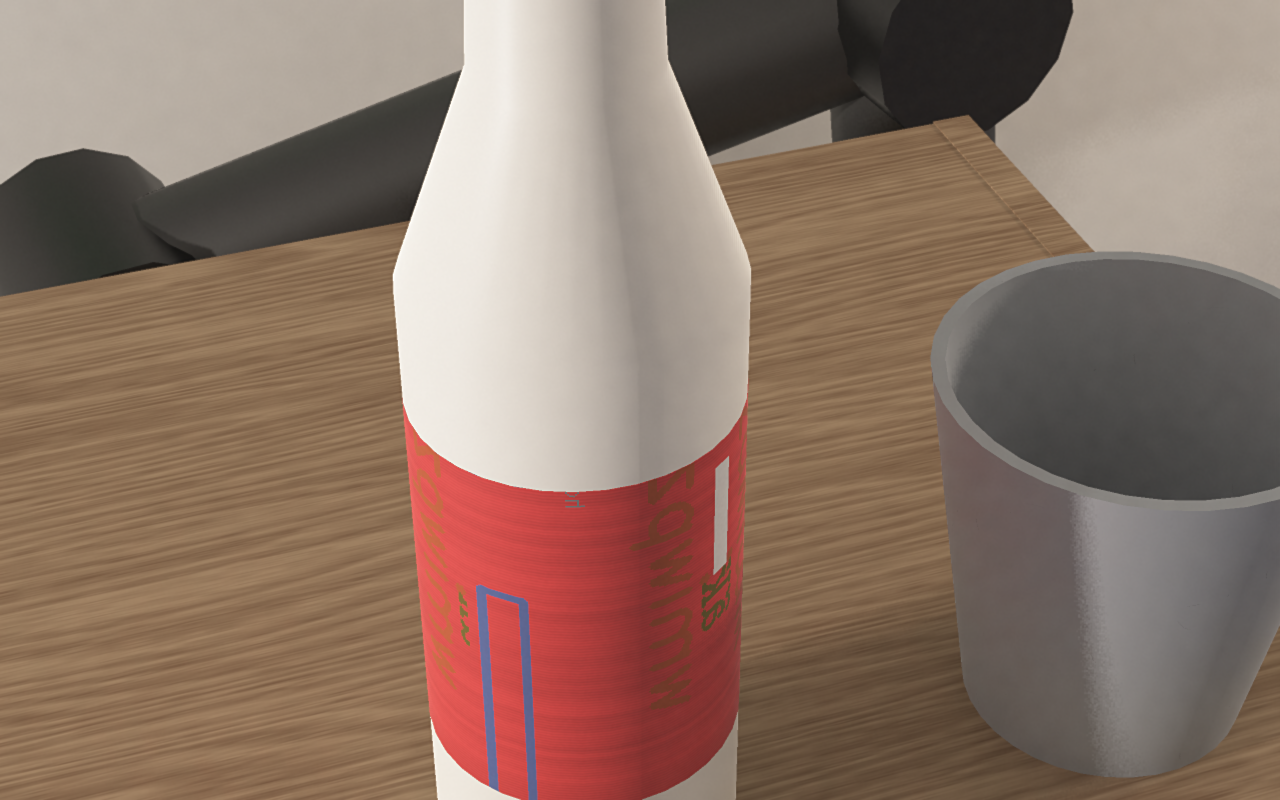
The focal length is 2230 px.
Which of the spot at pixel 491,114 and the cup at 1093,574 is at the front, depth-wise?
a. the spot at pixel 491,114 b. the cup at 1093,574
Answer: a. the spot at pixel 491,114
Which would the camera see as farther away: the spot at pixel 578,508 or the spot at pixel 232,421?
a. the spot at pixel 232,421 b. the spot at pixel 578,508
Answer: a. the spot at pixel 232,421
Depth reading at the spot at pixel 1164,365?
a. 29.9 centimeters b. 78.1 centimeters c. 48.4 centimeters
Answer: c. 48.4 centimeters
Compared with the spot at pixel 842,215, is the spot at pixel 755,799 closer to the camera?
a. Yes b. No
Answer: a. Yes
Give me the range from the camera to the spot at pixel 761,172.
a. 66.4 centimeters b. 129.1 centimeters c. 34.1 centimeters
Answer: a. 66.4 centimeters
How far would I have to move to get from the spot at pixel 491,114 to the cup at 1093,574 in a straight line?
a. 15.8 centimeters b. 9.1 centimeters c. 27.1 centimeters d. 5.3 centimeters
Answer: a. 15.8 centimeters
